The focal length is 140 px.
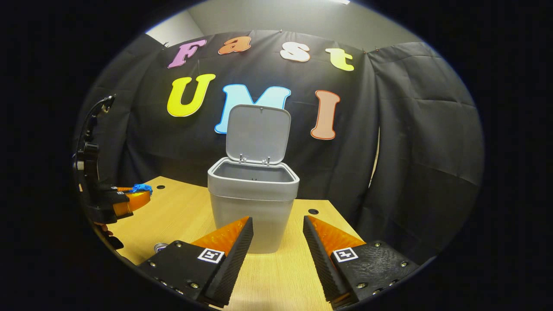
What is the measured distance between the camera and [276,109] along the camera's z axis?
374mm

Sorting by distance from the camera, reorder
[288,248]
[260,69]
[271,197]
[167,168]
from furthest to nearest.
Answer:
[167,168] → [260,69] → [288,248] → [271,197]

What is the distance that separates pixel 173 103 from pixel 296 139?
2.404 feet

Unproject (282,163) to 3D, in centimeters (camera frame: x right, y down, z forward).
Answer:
(1.4, 1.5, 43.6)

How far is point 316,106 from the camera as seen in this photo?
0.633 meters

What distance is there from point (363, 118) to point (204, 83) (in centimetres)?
92.7

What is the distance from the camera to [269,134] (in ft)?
1.328

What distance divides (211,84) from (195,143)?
0.367 metres

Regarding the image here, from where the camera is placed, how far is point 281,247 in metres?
0.351

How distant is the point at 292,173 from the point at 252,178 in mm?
167

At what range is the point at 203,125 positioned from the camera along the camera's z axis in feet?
1.952

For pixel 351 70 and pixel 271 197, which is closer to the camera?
pixel 271 197

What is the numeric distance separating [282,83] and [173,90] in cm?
64.1

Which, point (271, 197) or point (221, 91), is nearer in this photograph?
point (271, 197)

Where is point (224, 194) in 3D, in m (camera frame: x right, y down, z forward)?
(-0.109, 0.079, 0.253)

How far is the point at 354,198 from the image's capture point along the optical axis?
2.447 ft

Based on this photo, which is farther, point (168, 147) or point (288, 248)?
point (168, 147)

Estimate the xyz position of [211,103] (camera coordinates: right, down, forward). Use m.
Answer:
(-0.337, -0.323, 0.579)

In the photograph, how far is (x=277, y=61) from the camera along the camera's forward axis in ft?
1.874

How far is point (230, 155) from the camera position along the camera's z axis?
410 millimetres

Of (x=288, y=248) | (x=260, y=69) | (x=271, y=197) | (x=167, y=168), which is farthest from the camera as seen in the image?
(x=167, y=168)

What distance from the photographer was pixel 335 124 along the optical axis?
0.672m

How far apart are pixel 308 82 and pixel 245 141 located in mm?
514
